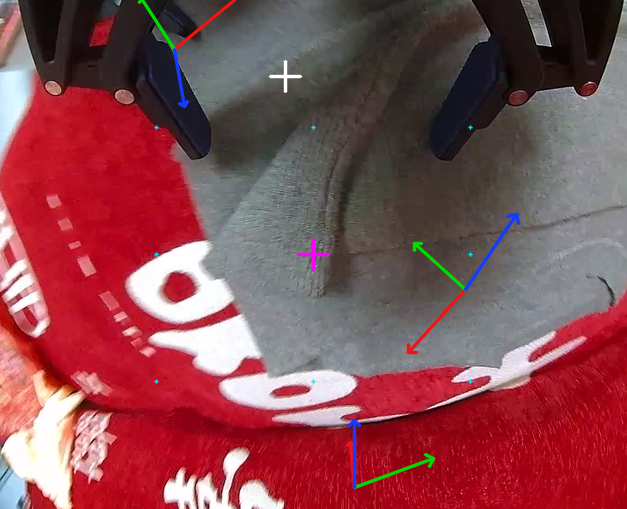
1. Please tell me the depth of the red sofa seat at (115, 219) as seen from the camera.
17.9 cm
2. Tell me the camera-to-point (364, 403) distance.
24.5 cm
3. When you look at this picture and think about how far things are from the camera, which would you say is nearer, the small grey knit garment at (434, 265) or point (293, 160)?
point (293, 160)
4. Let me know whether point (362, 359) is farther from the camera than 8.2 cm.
yes
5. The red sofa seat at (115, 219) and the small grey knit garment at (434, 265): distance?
22.4 cm
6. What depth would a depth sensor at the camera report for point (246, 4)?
9.8 cm
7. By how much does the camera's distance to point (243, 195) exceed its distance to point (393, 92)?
2.6 cm
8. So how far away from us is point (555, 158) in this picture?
11.0 cm
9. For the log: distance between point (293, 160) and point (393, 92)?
5.5 cm
